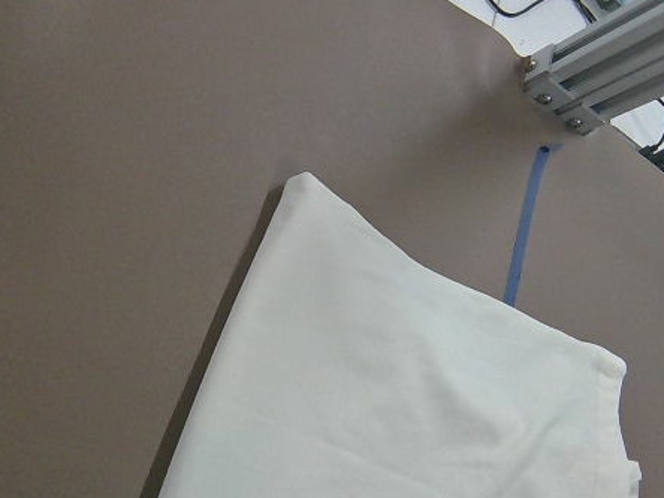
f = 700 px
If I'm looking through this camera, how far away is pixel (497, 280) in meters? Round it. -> About 0.45 m.
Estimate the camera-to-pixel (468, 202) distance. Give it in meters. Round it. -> Depth: 0.46 m.
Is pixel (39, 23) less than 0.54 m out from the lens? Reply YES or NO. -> YES
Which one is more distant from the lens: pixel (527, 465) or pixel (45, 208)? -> The farther one is pixel (527, 465).
